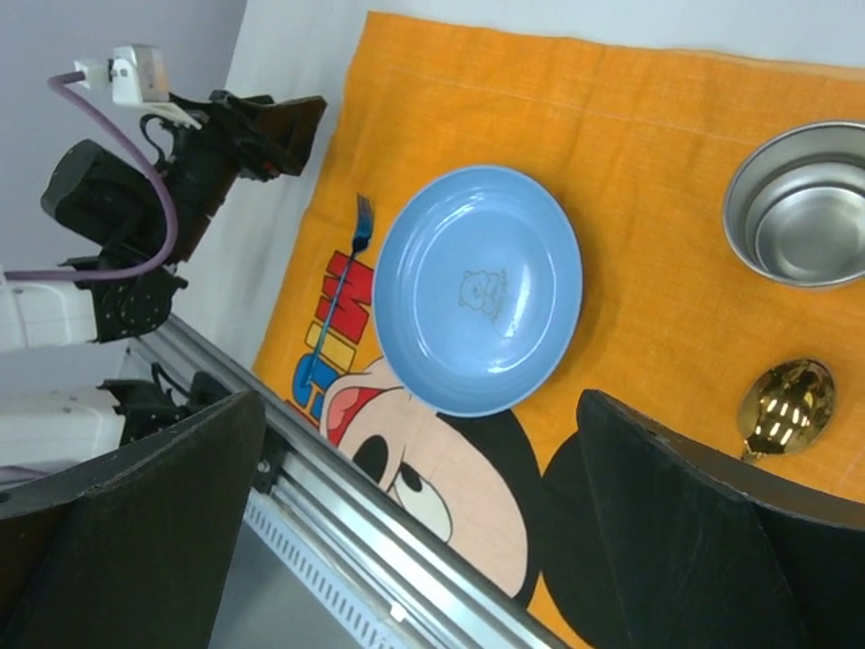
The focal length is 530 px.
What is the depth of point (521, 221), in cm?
41.8
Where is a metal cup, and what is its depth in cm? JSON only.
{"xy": [794, 202], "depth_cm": 31.6}
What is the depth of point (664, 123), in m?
0.363
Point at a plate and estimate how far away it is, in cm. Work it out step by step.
Pixel: (479, 271)
Edges: (477, 166), (477, 415)
Size in pixels = 415 - 166 = 249 px
Physical size ≈ 19.8 cm
Distance from the camera = focal length × physical size / size in pixels = 530 × 19.8 / 249 = 42.1 cm
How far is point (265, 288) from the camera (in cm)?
62.5
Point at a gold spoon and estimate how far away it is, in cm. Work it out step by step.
Pixel: (785, 411)
Edges: (774, 366), (795, 451)
Size in pixels = √((795 - 774)² + (451 - 366)²) = 88 px
Physical size ≈ 5.0 cm
Distance from the camera = focal length × physical size / size in pixels = 530 × 5.0 / 88 = 30.1 cm
